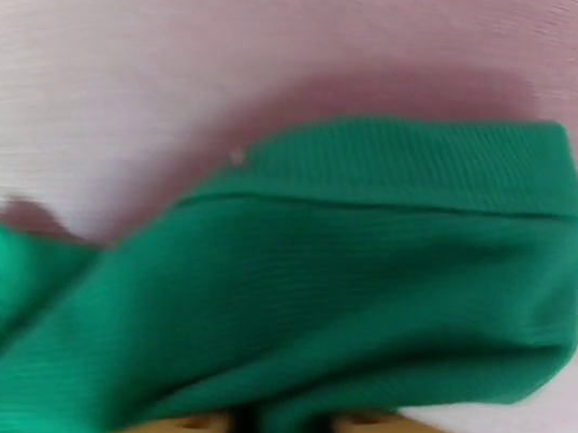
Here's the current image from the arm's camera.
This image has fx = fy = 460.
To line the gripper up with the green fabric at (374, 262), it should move 1.7 cm right and 3.2 cm up.
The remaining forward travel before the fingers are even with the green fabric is 1.4 cm.
